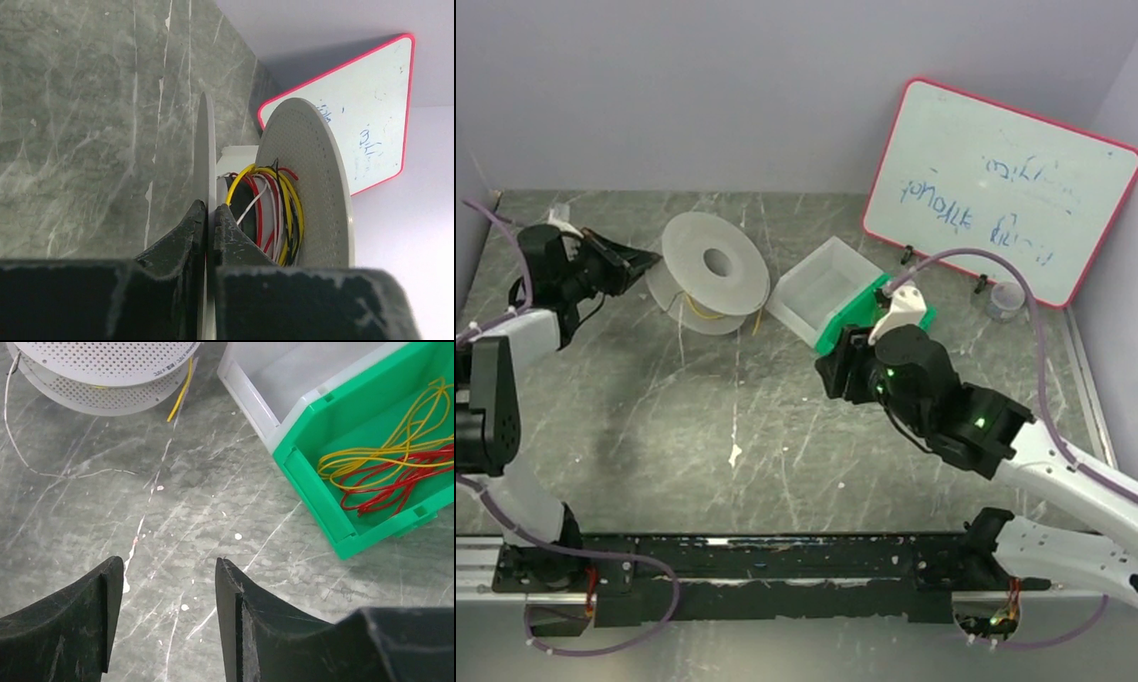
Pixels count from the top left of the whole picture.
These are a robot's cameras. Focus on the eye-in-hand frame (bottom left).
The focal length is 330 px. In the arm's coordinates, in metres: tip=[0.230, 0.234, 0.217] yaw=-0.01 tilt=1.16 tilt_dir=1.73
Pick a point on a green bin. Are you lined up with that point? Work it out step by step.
Green bin: at (341, 513)
Where the gripper would land if lowered straight down: (251, 590)
Error right in the picture ≈ 0.087 m
Error up in the picture ≈ 0.060 m
Picture right, in the arm's axes = (cos(yaw), sin(yaw)) = (cos(-0.01), sin(-0.01)) = (1.000, -0.010)
Picture up, in the arm's axes = (-sin(yaw), cos(yaw)) = (0.010, 1.000)
Move = error right × picture right + error up × picture up = 0.087 × (1.000, -0.010) + 0.060 × (0.010, 1.000) = (0.088, 0.059) m
Goal = tip + move = (0.230, 0.234) + (0.088, 0.059) = (0.318, 0.293) m
Length of the move = √(0.088² + 0.059²) = 0.106 m
Lined up (within 0.02 m)? 0.106 ≥ 0.02, so no
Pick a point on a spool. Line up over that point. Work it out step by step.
Spool: at (104, 365)
Where the gripper would land if lowered straight down: (251, 590)
Error right in the picture ≈ -0.087 m
Error up in the picture ≈ 0.180 m
Picture right, in the arm's axes = (cos(yaw), sin(yaw)) = (cos(-0.01), sin(-0.01)) = (1.000, -0.010)
Picture up, in the arm's axes = (-sin(yaw), cos(yaw)) = (0.010, 1.000)
Move = error right × picture right + error up × picture up = -0.087 × (1.000, -0.010) + 0.180 × (0.010, 1.000) = (-0.085, 0.181) m
Goal = tip + move = (0.230, 0.234) + (-0.085, 0.181) = (0.145, 0.415) m
Length of the move = √((-0.085)² + 0.181²) = 0.200 m
Lined up to begin with (within 0.02 m)? 0.200 ≥ 0.02, so no
